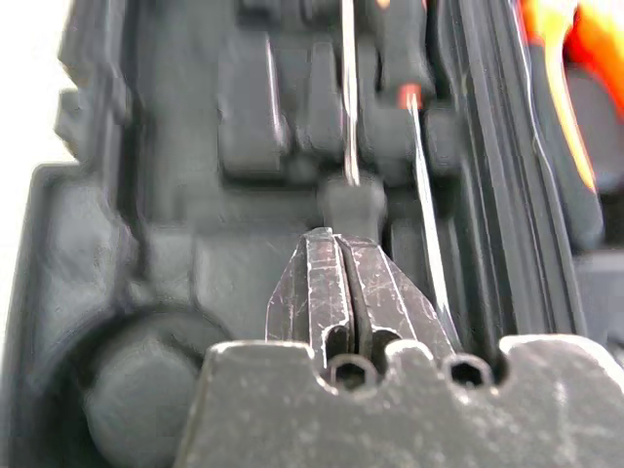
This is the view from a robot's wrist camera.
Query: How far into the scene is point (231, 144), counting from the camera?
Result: approx. 0.113 m
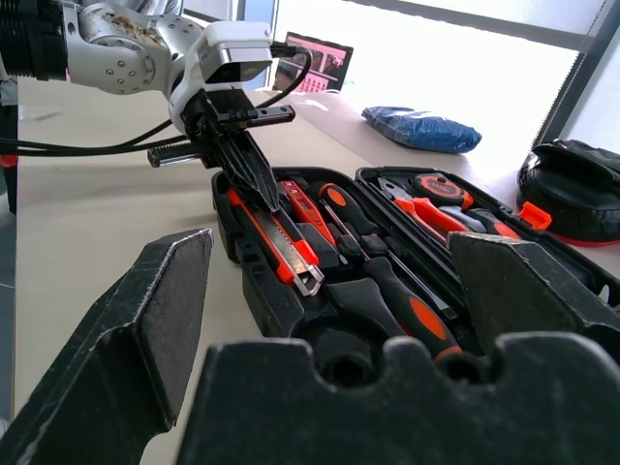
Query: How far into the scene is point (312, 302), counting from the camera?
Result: approx. 0.228 m
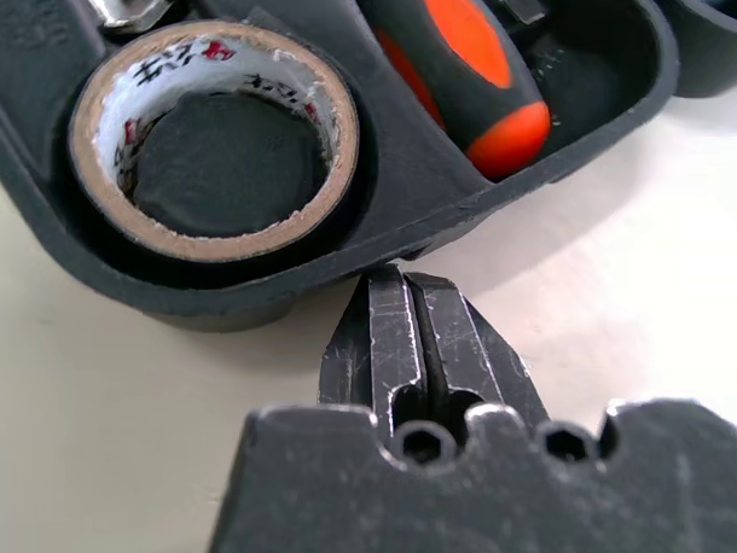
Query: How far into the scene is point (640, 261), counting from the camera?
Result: approx. 0.128 m
